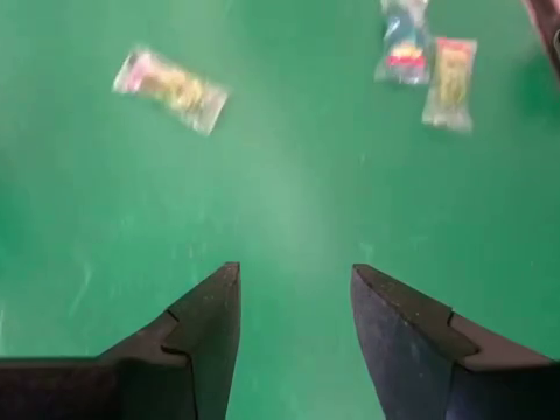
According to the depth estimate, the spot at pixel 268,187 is 27 centimetres from the camera.
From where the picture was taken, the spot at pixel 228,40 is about 28 centimetres away.
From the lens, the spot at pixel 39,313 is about 25 centimetres away.
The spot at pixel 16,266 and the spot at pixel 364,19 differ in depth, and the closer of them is the spot at pixel 16,266.
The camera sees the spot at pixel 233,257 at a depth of 26 centimetres.
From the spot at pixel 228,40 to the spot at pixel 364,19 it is 11 centimetres.
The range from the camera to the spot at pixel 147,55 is 28 centimetres.
